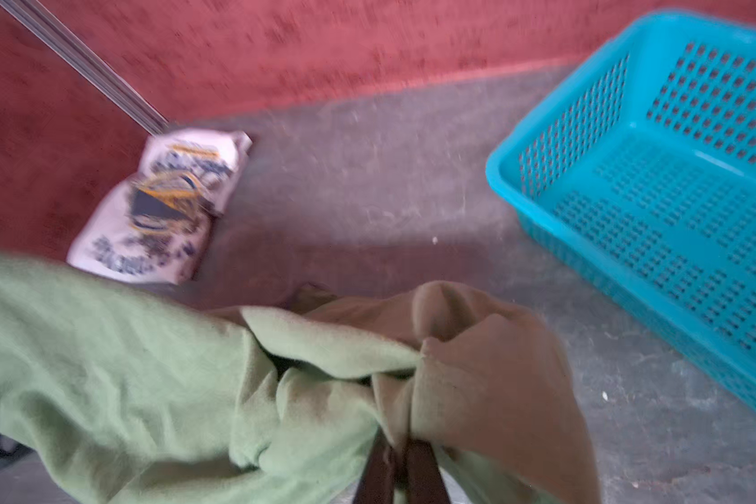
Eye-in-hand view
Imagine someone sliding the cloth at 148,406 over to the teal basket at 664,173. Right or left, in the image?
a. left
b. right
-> b
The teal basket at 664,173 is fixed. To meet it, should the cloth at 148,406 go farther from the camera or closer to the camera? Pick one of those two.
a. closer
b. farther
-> b
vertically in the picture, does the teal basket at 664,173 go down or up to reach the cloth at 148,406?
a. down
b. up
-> a
